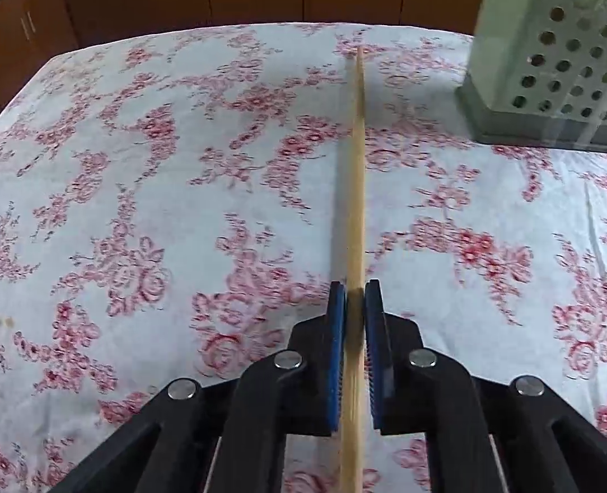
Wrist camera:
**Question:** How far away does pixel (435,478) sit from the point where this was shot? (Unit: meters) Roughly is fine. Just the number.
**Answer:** 0.05

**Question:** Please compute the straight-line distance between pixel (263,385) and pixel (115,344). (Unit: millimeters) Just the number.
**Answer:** 86

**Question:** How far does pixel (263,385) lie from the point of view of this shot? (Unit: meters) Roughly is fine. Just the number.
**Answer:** 0.07

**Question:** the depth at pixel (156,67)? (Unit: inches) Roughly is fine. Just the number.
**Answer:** 9

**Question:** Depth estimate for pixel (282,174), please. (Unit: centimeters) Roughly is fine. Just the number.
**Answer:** 17

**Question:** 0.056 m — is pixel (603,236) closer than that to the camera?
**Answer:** Nope.

